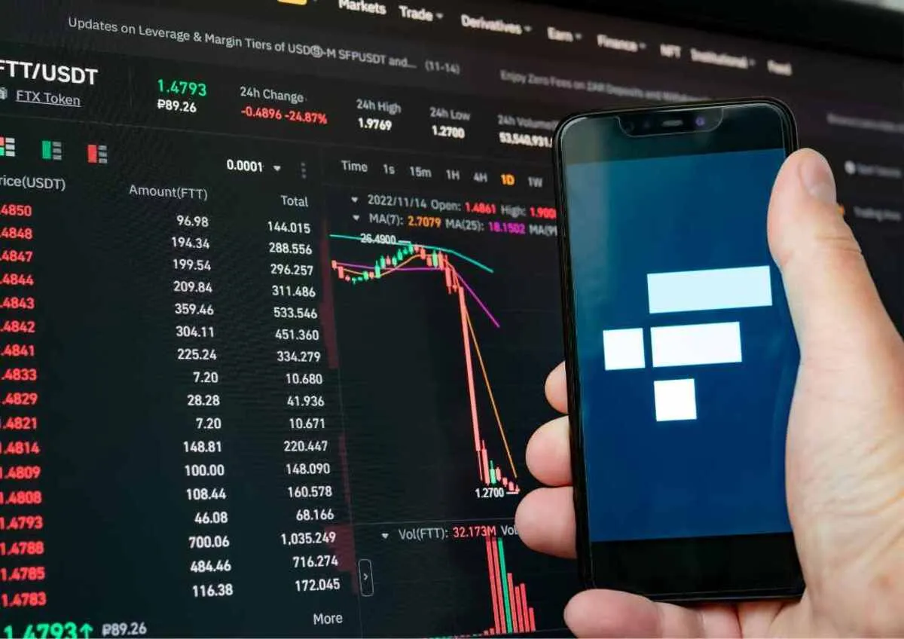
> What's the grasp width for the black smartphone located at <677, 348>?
2.7 in
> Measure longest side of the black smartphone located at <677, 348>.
5.8 in
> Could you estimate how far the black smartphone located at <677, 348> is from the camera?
20.7 in
